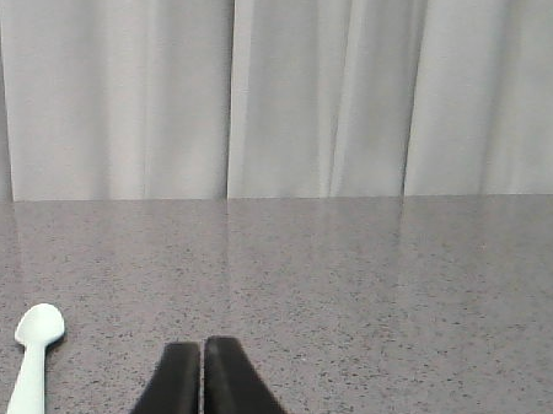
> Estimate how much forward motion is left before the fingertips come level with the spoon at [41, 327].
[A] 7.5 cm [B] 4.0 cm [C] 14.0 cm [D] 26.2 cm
D
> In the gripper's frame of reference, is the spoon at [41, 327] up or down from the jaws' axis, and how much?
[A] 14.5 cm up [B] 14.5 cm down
B
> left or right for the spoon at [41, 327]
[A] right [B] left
B
